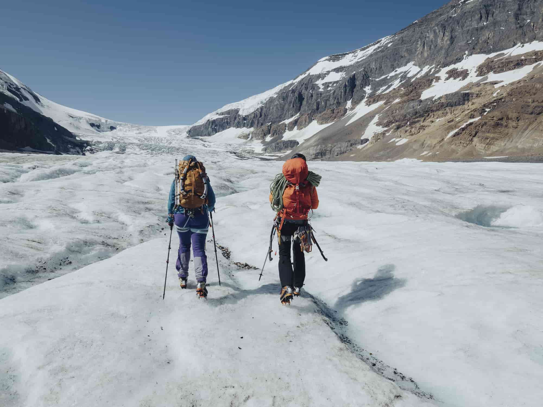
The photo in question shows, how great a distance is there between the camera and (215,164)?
1513 inches

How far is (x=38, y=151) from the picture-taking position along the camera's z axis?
71.0 meters

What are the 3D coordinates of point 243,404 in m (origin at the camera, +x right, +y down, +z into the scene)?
(-0.32, 2.28, 3.28)

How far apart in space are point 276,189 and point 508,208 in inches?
531

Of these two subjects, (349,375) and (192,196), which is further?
(192,196)

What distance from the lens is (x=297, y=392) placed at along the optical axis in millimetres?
3438

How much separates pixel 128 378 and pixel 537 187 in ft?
82.1

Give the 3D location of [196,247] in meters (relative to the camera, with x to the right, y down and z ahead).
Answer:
(-1.50, 0.87, 5.77)

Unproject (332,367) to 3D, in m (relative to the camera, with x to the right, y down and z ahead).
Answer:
(0.80, 2.16, 3.81)

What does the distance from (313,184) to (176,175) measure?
2778 millimetres

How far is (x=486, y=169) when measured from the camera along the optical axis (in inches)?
1261

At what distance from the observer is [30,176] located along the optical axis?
64.1 feet

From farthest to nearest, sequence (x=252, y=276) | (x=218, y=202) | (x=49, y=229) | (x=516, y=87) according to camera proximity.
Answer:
(x=516, y=87), (x=218, y=202), (x=49, y=229), (x=252, y=276)

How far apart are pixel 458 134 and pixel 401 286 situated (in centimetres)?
8518

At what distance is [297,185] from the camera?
222 inches

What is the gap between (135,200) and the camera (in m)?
13.5

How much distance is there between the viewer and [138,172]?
23.3 meters

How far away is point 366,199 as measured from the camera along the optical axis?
14.5 meters

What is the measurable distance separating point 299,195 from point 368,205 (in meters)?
8.50

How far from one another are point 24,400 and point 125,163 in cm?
3601

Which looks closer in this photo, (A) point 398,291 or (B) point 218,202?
(A) point 398,291

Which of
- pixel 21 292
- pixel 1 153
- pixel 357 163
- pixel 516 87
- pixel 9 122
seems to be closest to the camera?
pixel 21 292

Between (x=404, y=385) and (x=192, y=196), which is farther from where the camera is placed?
(x=192, y=196)
